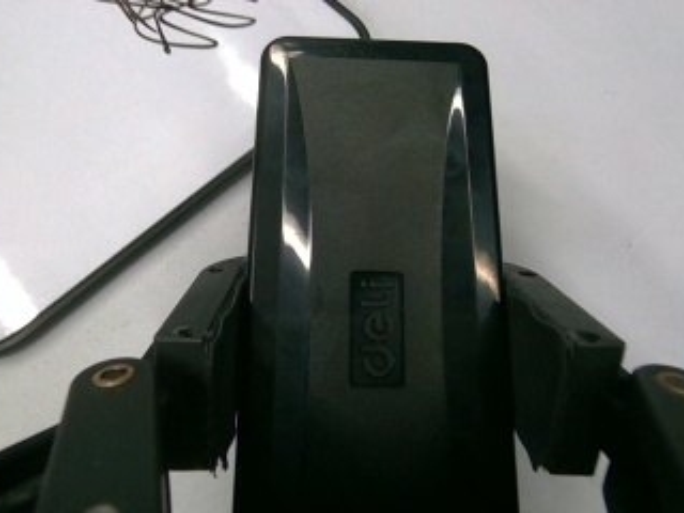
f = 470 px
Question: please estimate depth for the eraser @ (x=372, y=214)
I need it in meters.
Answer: Maybe 0.080 m.

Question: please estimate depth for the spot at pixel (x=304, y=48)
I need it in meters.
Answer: Maybe 0.087 m.

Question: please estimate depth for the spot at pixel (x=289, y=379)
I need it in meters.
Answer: Maybe 0.073 m.

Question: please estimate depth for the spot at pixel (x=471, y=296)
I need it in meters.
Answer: Maybe 0.078 m.

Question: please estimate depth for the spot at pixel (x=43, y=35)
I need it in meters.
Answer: Maybe 0.155 m.

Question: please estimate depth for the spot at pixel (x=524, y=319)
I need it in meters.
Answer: Maybe 0.074 m.

